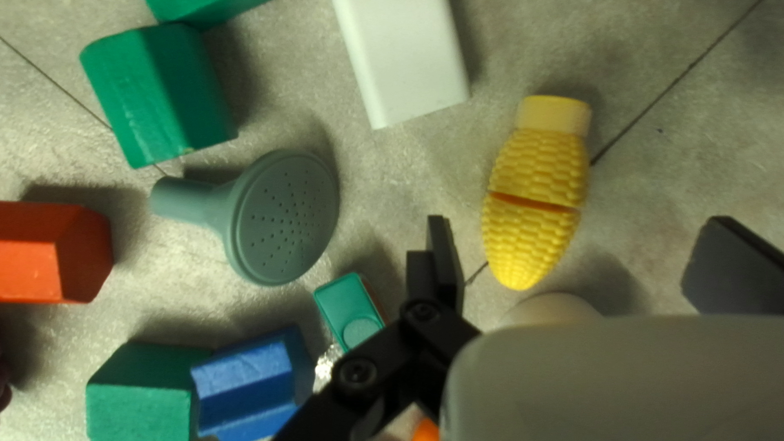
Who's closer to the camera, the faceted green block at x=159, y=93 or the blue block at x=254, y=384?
the faceted green block
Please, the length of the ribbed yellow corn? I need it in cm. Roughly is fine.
8 cm
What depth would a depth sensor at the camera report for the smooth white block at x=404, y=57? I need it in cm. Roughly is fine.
16 cm
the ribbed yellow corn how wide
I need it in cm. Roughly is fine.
4 cm
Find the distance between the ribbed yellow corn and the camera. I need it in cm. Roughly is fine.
16 cm
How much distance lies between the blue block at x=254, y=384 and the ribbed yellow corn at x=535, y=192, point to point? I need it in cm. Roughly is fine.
13 cm
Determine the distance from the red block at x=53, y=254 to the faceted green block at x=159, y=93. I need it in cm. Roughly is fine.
7 cm
